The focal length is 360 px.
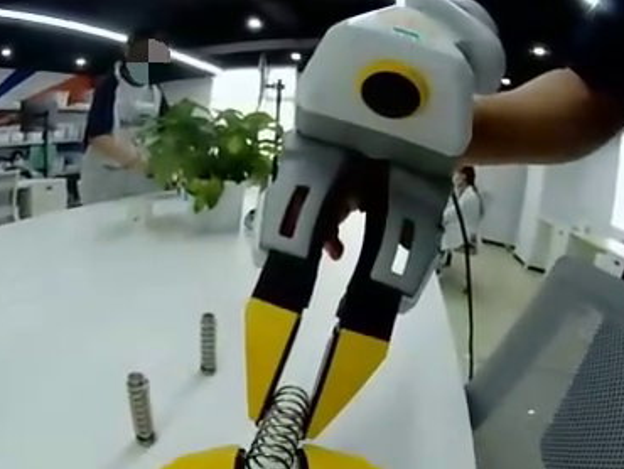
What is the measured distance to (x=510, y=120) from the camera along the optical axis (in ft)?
0.827

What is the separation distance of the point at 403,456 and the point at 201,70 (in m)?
6.023

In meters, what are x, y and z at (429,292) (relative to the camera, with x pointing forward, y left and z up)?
(0.571, -0.198, -0.093)

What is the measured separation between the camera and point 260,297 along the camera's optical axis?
13.8cm

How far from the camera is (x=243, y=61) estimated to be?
5.153 meters

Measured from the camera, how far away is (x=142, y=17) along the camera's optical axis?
366.3cm

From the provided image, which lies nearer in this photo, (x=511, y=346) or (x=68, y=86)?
(x=511, y=346)

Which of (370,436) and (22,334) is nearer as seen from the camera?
(370,436)

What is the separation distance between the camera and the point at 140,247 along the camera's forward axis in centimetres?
67.3

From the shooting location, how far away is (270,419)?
121 millimetres

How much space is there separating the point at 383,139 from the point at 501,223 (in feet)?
18.662

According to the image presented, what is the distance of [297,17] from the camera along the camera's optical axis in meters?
4.002

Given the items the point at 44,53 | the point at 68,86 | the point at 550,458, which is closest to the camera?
the point at 550,458

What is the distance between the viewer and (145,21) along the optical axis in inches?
148.51

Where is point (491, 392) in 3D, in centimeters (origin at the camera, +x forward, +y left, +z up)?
(29.8, -18.4, -14.9)

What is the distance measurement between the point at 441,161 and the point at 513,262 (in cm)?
534.7

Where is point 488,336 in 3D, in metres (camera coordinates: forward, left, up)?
(2.313, -1.311, -0.701)

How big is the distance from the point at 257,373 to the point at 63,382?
24.0cm

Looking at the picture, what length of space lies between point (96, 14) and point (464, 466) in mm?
5142

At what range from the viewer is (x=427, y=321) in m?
0.454

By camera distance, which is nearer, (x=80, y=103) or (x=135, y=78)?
(x=135, y=78)

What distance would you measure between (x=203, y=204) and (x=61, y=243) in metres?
0.347

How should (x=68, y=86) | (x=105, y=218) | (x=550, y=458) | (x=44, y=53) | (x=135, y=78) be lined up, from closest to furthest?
1. (x=550, y=458)
2. (x=105, y=218)
3. (x=135, y=78)
4. (x=44, y=53)
5. (x=68, y=86)
